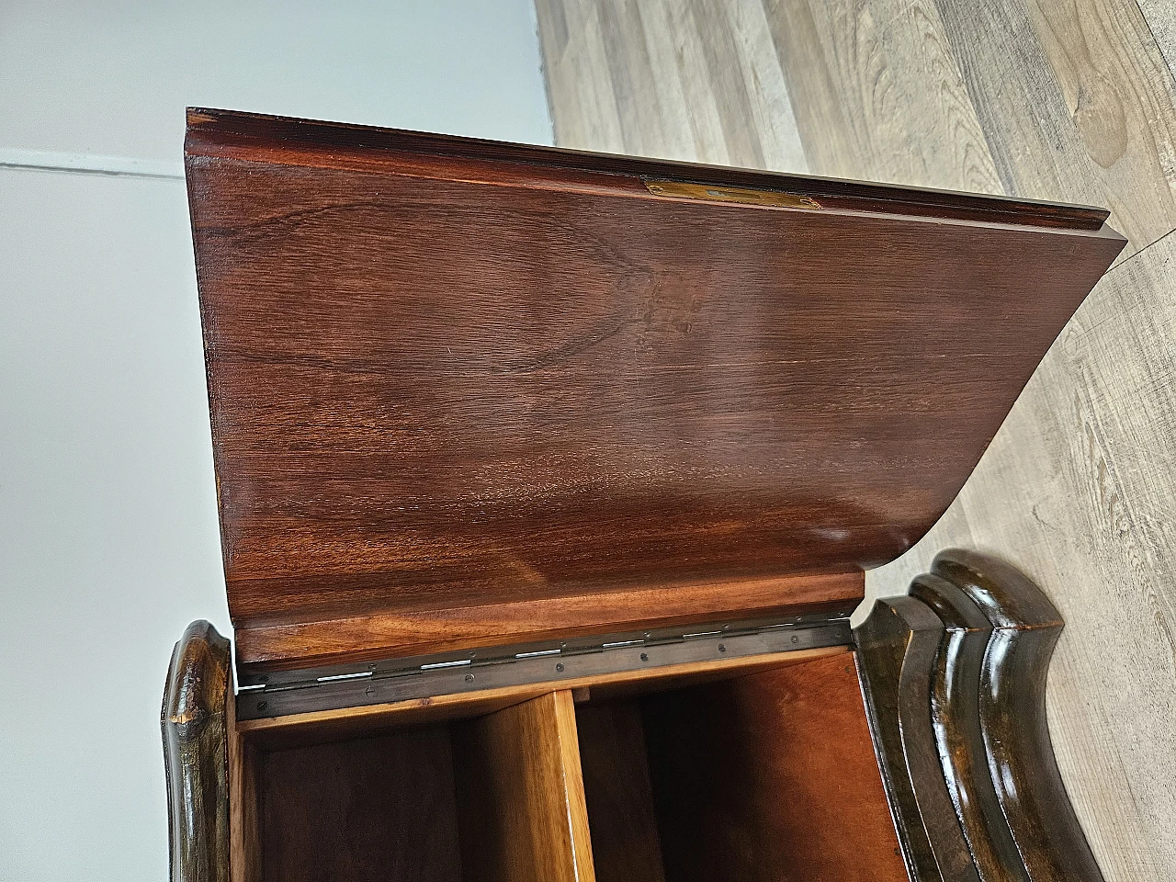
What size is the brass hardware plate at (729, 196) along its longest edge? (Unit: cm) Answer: 8.2 centimeters
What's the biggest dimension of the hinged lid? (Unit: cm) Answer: 42.4 centimeters
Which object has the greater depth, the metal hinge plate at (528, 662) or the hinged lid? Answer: The metal hinge plate
